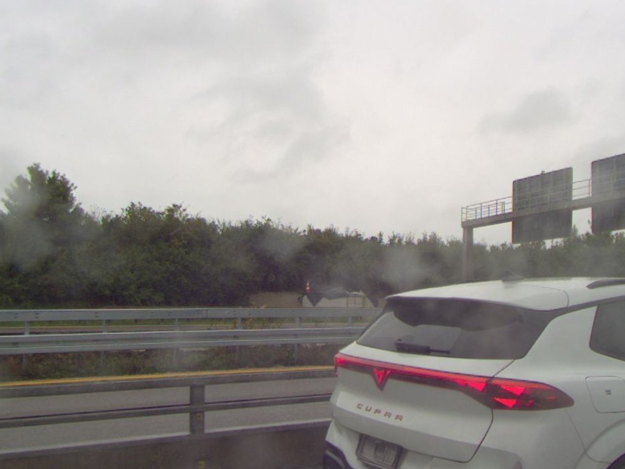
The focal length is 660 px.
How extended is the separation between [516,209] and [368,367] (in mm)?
43421

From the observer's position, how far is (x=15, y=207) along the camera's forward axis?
36.7m

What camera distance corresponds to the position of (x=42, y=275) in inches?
1360

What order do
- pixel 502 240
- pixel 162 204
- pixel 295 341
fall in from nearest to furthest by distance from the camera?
pixel 295 341, pixel 162 204, pixel 502 240

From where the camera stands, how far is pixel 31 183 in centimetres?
3657

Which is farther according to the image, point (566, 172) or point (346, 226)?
point (346, 226)

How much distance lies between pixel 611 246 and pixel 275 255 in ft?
105

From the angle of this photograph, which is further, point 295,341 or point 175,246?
point 175,246

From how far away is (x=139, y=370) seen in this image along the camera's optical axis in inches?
477

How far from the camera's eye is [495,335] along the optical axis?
2.96m

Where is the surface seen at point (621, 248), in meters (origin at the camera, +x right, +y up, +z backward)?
(28.50, -1.28, -60.79)

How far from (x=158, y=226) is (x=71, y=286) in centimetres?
630

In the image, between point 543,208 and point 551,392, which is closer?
point 551,392

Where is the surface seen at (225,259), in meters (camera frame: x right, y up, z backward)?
(-5.26, -1.46, -40.04)

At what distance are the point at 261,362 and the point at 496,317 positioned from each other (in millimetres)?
10845

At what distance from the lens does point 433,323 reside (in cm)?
284

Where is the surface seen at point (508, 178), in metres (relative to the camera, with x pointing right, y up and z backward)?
(13.59, 3.66, -46.23)

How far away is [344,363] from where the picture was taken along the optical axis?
8.67 ft

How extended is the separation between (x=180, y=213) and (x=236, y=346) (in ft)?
94.8

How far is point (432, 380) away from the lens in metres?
2.70

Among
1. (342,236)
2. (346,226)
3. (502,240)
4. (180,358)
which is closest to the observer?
(180,358)

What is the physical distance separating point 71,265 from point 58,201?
11.7 feet

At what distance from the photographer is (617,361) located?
3.11 meters
